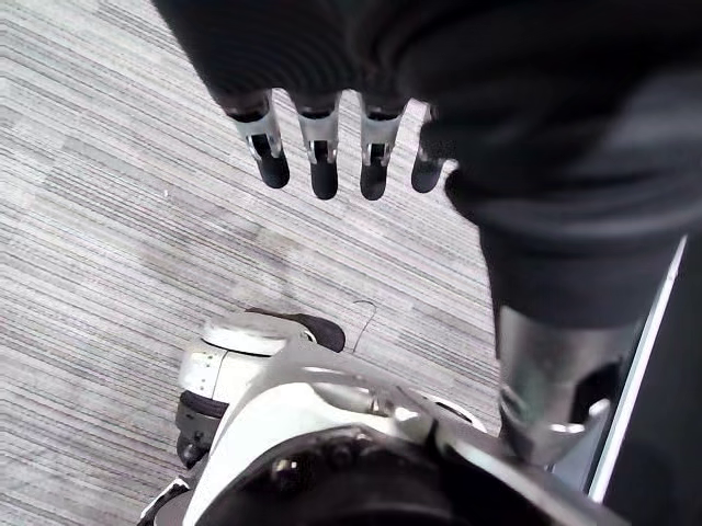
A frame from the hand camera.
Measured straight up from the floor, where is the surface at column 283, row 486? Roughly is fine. Its height is 20 inches.
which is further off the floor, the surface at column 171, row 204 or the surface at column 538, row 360 The surface at column 538, row 360 is higher.
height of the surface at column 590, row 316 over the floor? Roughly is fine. Its height is 21 inches.
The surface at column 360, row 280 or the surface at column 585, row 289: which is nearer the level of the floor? The surface at column 360, row 280 is lower.
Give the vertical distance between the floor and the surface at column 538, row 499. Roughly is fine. It's 21 inches up.
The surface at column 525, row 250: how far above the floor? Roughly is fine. Its height is 21 inches.
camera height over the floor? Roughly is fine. It's 24 inches up.
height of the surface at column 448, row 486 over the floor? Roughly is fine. It's 20 inches up.
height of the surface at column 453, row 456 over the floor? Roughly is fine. Its height is 20 inches.
